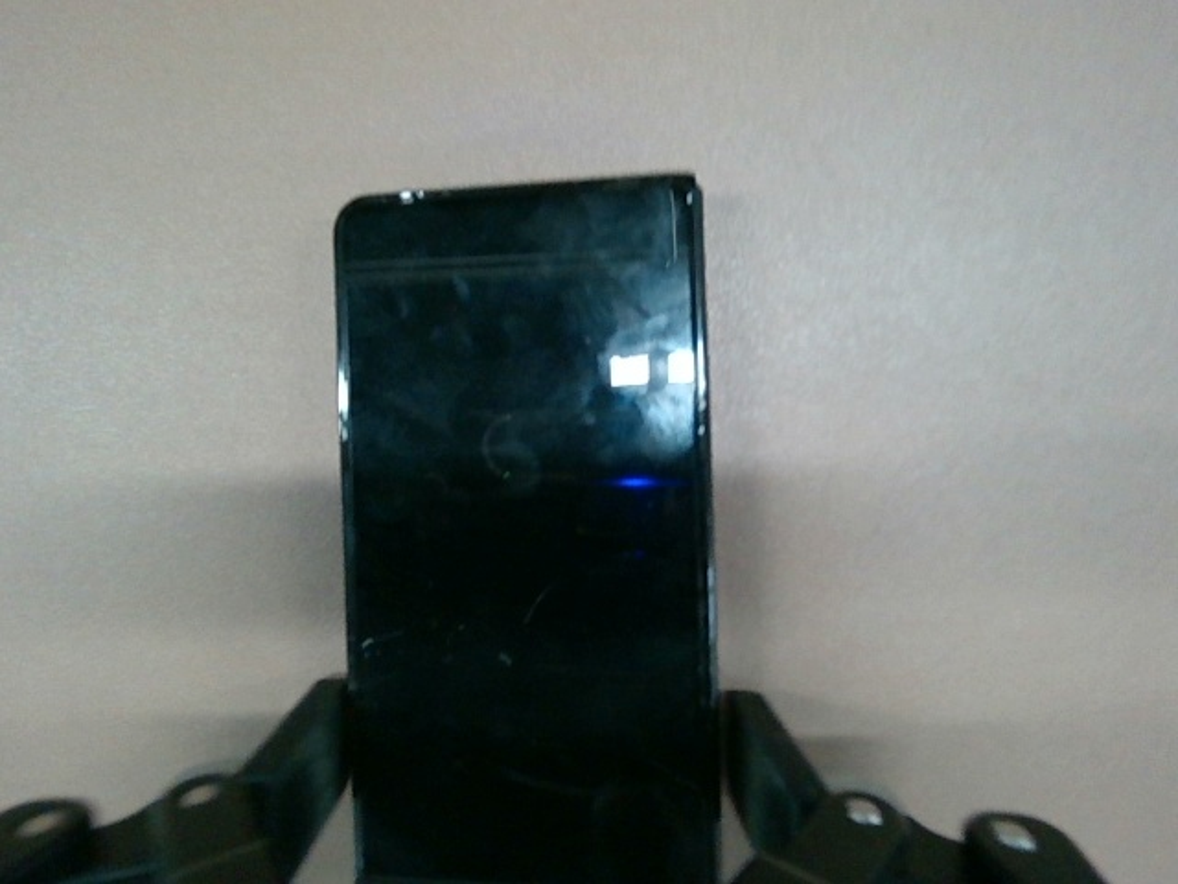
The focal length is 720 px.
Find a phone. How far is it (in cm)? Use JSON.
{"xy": [525, 455], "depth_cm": 13.0}
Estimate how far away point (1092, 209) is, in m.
0.14
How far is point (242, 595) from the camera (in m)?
0.15
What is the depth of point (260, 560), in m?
0.15
